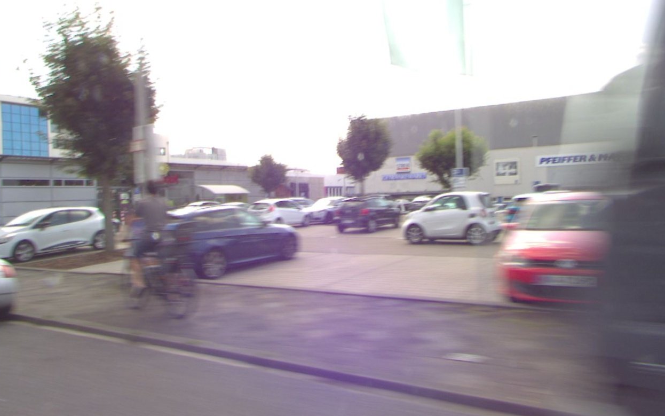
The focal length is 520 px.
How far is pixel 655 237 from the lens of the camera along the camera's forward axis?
165 centimetres

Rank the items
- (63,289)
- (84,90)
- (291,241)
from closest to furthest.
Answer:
(63,289)
(291,241)
(84,90)

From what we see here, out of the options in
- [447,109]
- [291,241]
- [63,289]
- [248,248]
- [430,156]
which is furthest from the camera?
[447,109]

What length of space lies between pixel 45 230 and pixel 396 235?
12278mm

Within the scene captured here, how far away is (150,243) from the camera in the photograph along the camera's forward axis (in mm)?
7253

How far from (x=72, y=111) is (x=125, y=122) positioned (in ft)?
4.54

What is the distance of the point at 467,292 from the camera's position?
827 cm

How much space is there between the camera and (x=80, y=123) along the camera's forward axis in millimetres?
14253

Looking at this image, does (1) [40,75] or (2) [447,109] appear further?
(2) [447,109]

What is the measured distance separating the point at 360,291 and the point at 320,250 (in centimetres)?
689

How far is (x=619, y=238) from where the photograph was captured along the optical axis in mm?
1652

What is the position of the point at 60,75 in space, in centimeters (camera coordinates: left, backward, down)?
(701, -1322, -328)

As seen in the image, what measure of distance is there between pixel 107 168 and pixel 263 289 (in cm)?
870

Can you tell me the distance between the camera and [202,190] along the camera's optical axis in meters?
53.4

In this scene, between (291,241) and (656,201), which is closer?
(656,201)

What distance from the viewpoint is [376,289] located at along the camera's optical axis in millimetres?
8690

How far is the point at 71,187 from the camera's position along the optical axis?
1625 inches

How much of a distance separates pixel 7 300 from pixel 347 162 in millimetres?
21201

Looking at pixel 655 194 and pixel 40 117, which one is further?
pixel 40 117

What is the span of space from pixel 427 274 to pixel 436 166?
32808 millimetres

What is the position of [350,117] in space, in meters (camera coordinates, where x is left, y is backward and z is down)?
(-0.97, -28.24, -4.69)

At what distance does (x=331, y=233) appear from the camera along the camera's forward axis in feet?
73.4

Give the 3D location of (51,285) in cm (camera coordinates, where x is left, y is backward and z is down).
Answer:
(550, -1010, 146)
